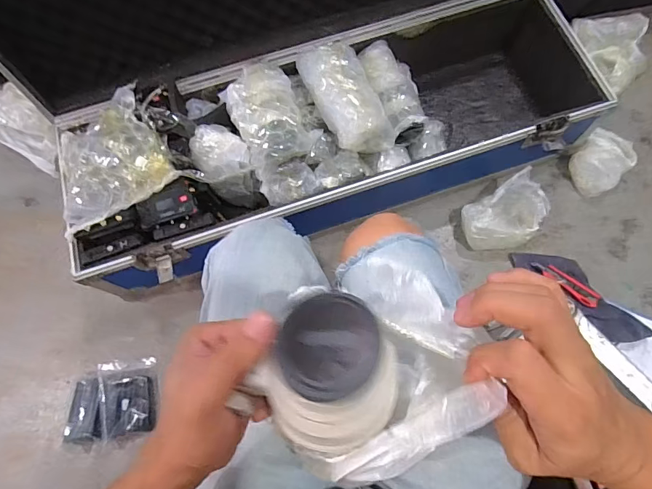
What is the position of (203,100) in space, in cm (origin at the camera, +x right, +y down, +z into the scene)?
(-26.3, -31.2, 89.6)

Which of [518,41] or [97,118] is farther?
[518,41]

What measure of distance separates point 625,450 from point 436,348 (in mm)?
124

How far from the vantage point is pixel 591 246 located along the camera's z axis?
950 mm

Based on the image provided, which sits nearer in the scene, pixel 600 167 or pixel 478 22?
pixel 600 167

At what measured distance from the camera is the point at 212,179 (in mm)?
791

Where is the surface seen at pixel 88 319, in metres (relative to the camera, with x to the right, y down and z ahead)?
(-0.540, 0.170, 0.961)

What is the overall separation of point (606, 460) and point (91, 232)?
0.804 m

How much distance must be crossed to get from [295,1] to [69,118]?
0.534 m

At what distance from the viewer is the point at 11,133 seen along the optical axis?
1.053 metres

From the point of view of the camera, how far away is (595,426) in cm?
21.5

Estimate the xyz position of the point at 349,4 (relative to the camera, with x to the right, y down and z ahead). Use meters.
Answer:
(0.053, -0.525, 0.890)

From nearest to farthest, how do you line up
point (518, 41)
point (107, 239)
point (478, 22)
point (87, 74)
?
1. point (107, 239)
2. point (87, 74)
3. point (518, 41)
4. point (478, 22)

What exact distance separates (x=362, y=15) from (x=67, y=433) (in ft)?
3.501

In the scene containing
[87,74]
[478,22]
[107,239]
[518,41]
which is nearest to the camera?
[107,239]

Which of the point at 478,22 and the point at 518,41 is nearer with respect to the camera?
the point at 518,41

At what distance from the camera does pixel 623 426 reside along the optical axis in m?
0.236

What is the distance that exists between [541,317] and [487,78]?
1011 mm

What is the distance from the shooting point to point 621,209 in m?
0.968

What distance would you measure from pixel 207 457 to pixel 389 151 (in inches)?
29.77

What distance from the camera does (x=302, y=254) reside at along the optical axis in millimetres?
445

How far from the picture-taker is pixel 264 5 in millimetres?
848

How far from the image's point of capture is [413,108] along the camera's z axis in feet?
2.826
